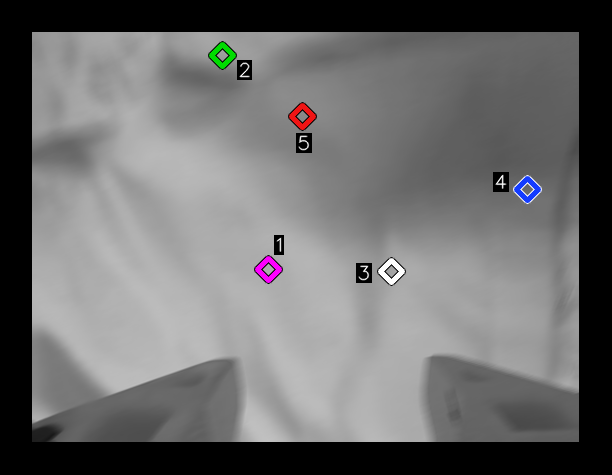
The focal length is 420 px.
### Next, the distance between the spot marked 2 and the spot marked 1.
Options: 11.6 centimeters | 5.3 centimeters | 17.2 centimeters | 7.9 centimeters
11.6 centimeters

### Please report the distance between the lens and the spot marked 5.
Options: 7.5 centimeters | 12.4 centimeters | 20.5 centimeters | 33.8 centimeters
20.5 centimeters

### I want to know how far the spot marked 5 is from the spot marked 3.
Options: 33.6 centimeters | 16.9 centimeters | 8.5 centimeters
8.5 centimeters

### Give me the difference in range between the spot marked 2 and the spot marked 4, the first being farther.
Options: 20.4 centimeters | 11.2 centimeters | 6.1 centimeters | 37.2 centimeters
6.1 centimeters

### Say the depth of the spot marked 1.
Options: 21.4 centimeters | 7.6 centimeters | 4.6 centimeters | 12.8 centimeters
21.4 centimeters

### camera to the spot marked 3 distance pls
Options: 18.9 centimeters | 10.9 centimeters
18.9 centimeters

